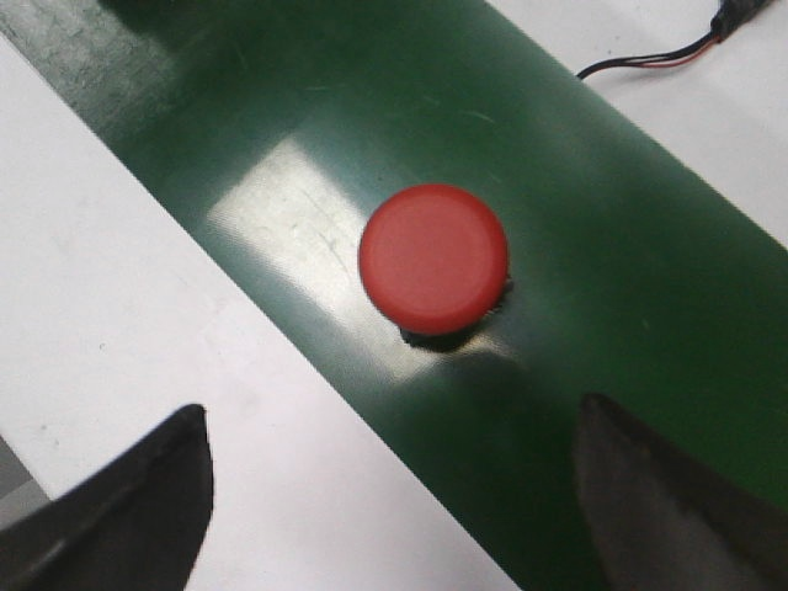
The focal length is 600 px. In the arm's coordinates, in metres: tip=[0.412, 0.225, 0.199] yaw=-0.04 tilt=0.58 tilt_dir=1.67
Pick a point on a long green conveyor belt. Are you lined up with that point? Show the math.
Long green conveyor belt: at (269, 120)
Where the gripper would land: (432, 432)
Offset right in the picture ≈ -0.060 m
Offset up in the picture ≈ 0.123 m
Picture right, in the arm's axes = (cos(yaw), sin(yaw)) = (cos(-0.04), sin(-0.04)) = (0.999, -0.040)
Picture up, in the arm's axes = (-sin(yaw), cos(yaw)) = (0.040, 0.999)
Move = offset right × picture right + offset up × picture up = -0.060 × (0.999, -0.040) + 0.123 × (0.040, 0.999) = (-0.055, 0.125) m
Goal = tip + move = (0.412, 0.225) + (-0.055, 0.125) = (0.357, 0.350) m
Distance to move = √((-0.055)² + 0.125²) = 0.137 m
Lined up (within 0.02 m)? 0.137 ≥ 0.02, so no
